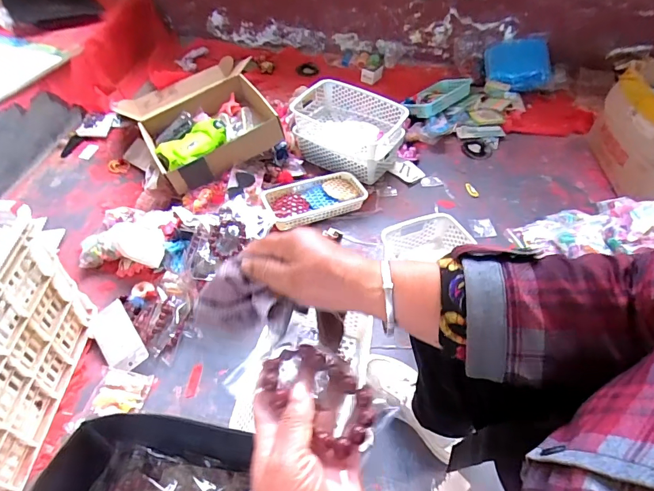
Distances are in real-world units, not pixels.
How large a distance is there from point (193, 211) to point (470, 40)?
1326 millimetres

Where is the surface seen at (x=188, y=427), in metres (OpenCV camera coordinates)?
(-0.194, 0.256, 0.577)

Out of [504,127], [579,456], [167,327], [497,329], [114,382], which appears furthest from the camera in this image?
[504,127]

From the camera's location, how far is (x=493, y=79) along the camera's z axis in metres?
1.542

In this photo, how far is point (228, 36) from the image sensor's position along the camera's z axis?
184.8 cm

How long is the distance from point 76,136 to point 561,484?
4.947 feet

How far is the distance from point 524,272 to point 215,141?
977 mm

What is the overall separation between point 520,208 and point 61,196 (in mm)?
1284

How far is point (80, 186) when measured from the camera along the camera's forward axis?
1.153 m

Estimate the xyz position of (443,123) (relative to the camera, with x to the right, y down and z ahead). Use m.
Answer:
(0.386, -0.407, 1.371)

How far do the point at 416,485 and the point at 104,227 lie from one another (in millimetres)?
919

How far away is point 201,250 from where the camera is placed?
0.846m

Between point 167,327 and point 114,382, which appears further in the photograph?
point 167,327

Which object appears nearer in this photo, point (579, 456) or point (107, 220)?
point (579, 456)

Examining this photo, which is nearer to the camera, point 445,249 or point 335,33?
point 445,249

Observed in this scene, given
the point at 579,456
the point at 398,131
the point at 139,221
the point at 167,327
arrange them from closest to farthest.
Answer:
the point at 579,456, the point at 167,327, the point at 139,221, the point at 398,131

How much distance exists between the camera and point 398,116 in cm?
117.9

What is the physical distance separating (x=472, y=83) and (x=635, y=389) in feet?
4.955

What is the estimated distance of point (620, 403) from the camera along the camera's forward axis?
0.232 m

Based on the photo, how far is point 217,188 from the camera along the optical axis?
1.068 m

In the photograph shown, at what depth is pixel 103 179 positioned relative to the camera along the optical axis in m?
1.192

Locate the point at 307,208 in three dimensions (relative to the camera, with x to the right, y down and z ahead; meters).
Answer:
(-0.052, -0.096, 1.081)

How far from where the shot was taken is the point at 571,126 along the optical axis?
1439mm
